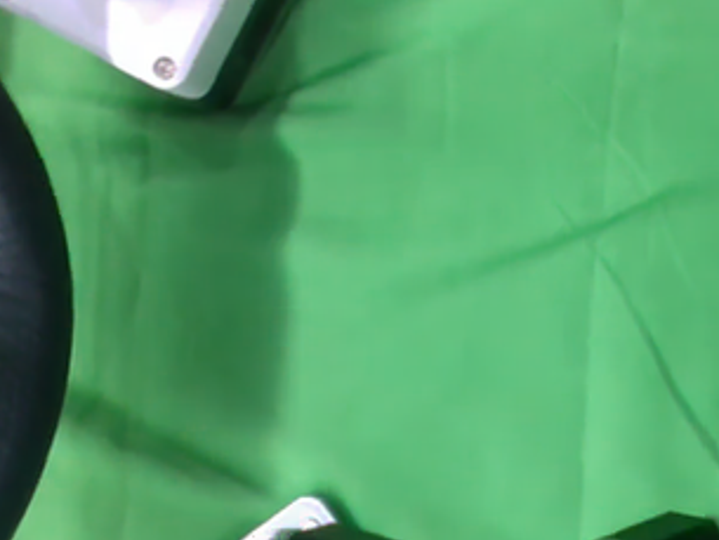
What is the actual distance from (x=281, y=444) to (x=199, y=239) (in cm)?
8.6

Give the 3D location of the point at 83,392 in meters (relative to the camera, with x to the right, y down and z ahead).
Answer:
(-0.106, 0.047, 0.440)

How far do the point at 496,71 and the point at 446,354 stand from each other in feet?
0.370

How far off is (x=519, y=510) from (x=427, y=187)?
0.132 meters

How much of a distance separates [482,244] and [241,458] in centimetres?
12.6

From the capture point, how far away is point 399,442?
422 millimetres

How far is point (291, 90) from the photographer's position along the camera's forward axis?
1.389 ft

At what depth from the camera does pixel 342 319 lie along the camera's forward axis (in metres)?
0.424

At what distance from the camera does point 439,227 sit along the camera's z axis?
1.369 feet

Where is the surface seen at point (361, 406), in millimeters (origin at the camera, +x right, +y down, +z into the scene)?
(1, 54, 424)

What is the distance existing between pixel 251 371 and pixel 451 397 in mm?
79

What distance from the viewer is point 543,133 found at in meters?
0.410

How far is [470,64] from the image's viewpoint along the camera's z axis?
413mm

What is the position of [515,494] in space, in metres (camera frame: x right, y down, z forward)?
(0.061, 0.088, 0.416)

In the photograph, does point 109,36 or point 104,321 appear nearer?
point 109,36

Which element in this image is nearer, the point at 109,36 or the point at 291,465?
the point at 109,36

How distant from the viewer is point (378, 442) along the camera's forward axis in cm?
42.4

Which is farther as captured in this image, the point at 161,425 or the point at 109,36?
the point at 161,425

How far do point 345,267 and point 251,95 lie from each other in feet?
0.251

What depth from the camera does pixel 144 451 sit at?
437 mm

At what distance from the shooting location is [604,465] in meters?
0.410
